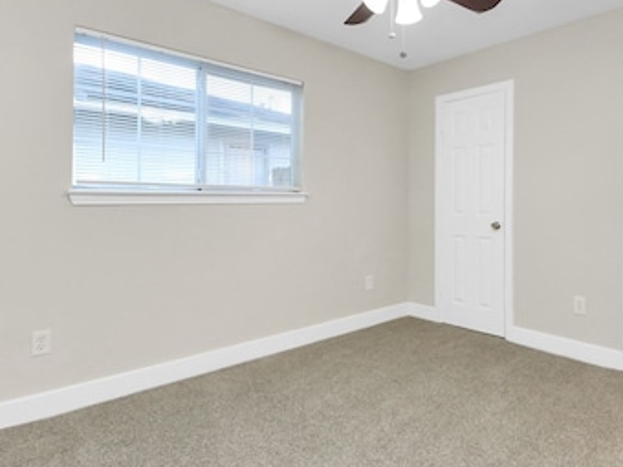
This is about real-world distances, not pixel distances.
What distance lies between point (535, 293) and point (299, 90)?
2343 mm

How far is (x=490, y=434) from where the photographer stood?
211cm

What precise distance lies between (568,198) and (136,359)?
9.75ft

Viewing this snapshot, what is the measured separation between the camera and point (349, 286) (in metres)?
3.80

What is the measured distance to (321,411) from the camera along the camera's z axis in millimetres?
2445

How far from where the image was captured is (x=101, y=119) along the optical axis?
8.60 ft

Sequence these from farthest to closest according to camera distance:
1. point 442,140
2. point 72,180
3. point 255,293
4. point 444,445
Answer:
point 442,140, point 255,293, point 72,180, point 444,445

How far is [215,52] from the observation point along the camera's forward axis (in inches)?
116

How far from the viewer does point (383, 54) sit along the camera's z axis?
12.0 ft

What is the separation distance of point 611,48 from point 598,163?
766 mm

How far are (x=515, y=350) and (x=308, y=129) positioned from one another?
2.25 meters

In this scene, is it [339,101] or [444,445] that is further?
[339,101]

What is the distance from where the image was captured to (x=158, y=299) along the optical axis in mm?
2853

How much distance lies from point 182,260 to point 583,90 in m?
2.89

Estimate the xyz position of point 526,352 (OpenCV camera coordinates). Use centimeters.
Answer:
(157, 85, 317)

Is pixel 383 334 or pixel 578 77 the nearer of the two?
pixel 578 77

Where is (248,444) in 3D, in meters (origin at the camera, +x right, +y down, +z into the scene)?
(-0.26, 0.94, 2.17)

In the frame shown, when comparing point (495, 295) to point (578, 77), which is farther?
point (495, 295)

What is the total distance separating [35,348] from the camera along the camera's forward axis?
2.50 meters

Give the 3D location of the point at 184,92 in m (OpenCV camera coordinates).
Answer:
(-0.77, -0.89, 2.89)

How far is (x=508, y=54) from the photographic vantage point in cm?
327

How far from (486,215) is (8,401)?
3206 mm

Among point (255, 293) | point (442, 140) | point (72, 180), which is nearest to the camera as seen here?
point (72, 180)
